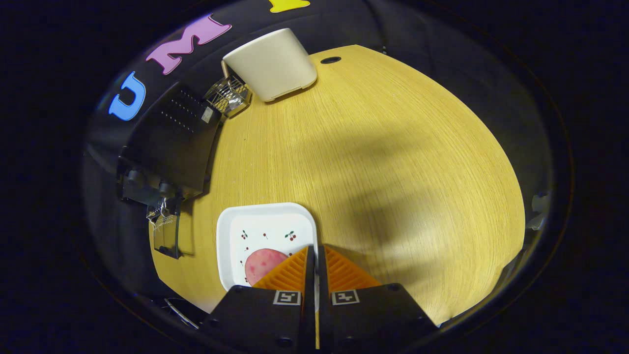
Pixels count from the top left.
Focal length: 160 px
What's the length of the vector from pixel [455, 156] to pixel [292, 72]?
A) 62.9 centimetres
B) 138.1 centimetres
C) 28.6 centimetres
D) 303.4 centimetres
C) 28.6 centimetres
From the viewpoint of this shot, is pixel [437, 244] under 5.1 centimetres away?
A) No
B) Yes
A) No
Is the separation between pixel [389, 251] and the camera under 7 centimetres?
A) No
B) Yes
A) No
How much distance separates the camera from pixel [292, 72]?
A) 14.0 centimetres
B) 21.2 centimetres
B) 21.2 centimetres
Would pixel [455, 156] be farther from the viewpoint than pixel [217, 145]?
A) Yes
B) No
B) No
